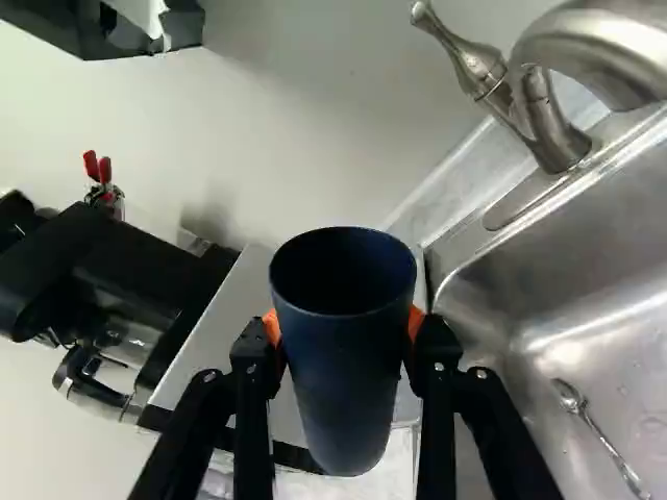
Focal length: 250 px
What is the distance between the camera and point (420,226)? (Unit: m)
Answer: 0.521 metres
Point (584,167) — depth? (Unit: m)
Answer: 0.294 metres
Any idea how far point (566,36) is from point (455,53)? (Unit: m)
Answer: 0.166 metres
